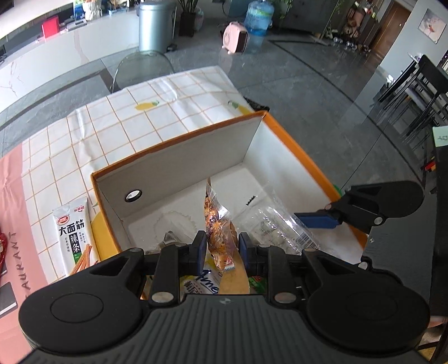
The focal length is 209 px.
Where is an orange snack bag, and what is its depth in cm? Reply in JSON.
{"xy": [217, 224], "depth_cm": 14.6}
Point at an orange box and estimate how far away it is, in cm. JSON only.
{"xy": [291, 146], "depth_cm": 23.3}
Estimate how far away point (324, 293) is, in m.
0.057
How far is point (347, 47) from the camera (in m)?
2.739
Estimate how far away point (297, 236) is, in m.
0.204
